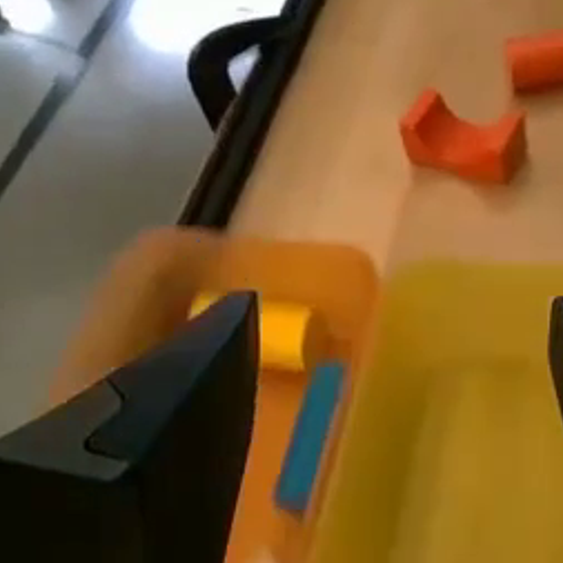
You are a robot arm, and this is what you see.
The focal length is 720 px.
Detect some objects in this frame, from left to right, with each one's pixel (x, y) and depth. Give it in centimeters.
- blue rectangular block: [294, 486], 28.5 cm
- orange arch block: [432, 136], 39.6 cm

